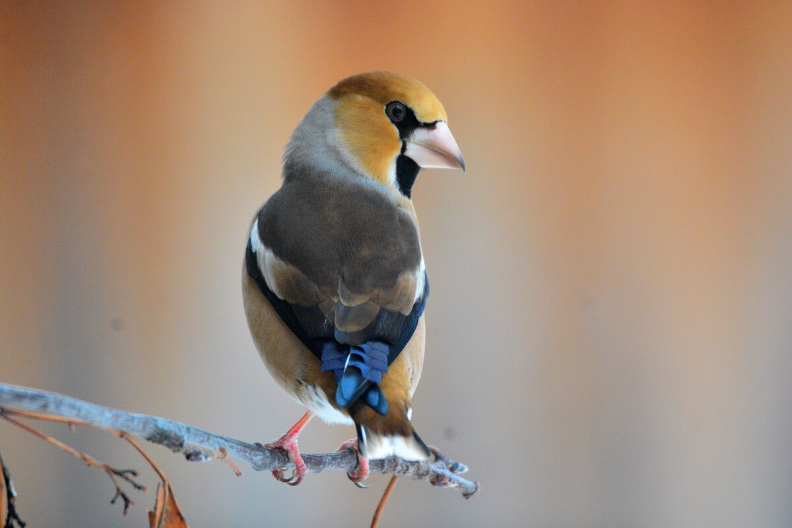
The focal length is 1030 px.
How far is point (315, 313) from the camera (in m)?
0.385
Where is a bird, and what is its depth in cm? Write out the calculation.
Pixel: (350, 264)
Endpoints: (350, 476), (365, 74)
Size in the image = sqrt((365 - 350)^2 + (476 - 74)^2) = 402 px
Real size: about 16.0 cm
Depth = focal length * real size / size in the image = 1030 * 16.0 / 402 = 41.0 cm
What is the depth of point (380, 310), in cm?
38.7
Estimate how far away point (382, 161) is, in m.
0.469
